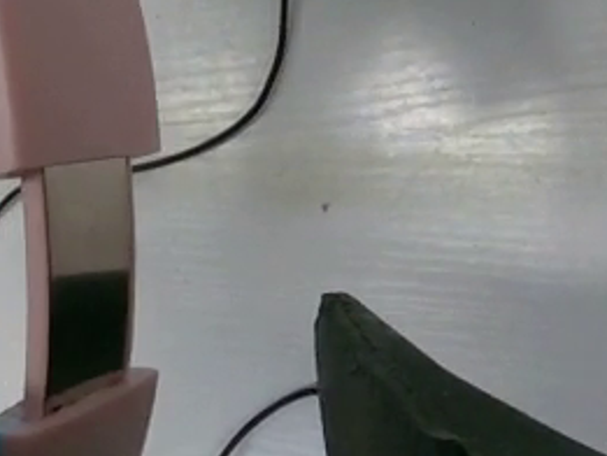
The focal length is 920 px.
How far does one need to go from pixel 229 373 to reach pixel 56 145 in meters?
0.230

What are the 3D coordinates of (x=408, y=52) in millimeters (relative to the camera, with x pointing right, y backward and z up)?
(32, -288, 54)

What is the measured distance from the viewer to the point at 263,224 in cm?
31.2

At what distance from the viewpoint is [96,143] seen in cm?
10.6

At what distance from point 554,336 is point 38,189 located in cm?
20.8

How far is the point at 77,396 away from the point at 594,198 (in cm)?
19.4

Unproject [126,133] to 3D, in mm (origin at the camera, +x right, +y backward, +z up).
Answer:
(-22, -111, 12)

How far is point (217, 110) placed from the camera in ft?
1.037

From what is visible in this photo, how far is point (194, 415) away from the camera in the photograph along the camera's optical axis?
329 millimetres

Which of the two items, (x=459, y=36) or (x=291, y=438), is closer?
(x=459, y=36)

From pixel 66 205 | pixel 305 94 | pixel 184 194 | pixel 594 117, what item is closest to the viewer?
pixel 66 205

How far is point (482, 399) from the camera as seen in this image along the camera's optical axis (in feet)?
0.344

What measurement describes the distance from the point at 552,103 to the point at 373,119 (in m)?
0.054

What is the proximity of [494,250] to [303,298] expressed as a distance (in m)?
0.065

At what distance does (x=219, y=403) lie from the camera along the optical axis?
0.324 m

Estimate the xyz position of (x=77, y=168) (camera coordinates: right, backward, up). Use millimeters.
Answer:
(-26, -104, 7)

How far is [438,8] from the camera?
282mm

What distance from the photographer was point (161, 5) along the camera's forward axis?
0.322 metres

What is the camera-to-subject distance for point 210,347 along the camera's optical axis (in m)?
0.324

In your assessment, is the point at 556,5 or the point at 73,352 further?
the point at 556,5

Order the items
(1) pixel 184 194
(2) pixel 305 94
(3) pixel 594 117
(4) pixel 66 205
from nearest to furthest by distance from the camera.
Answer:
(4) pixel 66 205, (3) pixel 594 117, (2) pixel 305 94, (1) pixel 184 194

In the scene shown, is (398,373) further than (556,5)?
No

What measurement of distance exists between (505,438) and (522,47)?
201 mm
